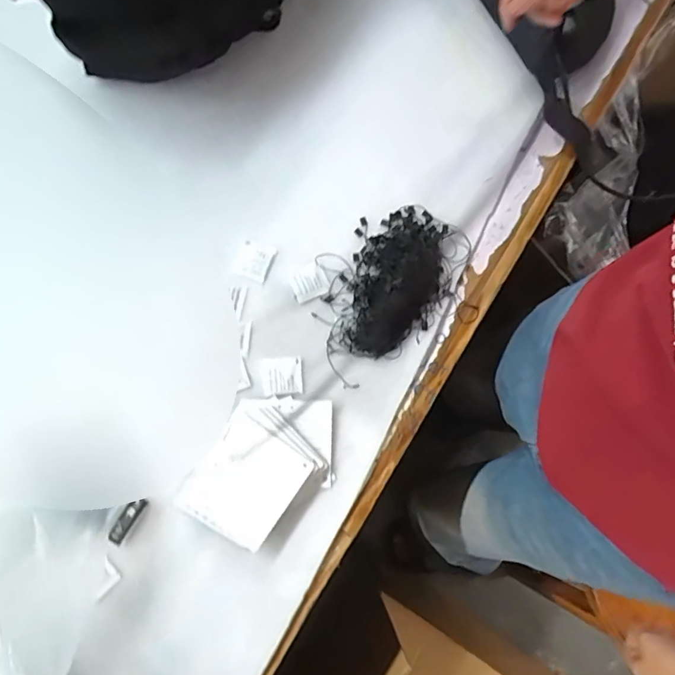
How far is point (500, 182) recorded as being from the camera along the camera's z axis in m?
0.799

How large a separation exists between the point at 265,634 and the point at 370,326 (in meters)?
0.337

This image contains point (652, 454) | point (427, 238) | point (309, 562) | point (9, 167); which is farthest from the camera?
point (9, 167)

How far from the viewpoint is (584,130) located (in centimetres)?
58.7

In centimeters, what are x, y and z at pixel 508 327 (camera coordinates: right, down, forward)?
(28.9, -1.6, 80.7)

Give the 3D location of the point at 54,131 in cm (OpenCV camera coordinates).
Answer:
(-37.6, -27.4, 63.1)

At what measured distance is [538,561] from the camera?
0.539 meters

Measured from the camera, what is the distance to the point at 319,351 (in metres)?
0.526

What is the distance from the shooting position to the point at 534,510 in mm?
507

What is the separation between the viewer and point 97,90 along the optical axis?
0.573m

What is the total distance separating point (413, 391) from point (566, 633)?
1.013 m

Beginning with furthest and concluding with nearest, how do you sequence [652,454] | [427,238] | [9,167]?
[9,167], [427,238], [652,454]

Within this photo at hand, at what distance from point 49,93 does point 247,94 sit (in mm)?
239

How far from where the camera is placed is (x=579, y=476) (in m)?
0.366

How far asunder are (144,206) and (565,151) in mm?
596

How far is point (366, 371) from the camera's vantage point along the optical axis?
0.521 metres

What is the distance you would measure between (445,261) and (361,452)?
0.233 metres

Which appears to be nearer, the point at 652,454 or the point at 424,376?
the point at 652,454

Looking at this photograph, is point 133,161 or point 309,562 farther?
point 133,161

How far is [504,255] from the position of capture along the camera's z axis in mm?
550

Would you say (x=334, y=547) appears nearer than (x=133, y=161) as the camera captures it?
Yes

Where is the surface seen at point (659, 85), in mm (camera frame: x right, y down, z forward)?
(576, -450, 862)

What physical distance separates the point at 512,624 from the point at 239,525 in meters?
0.983
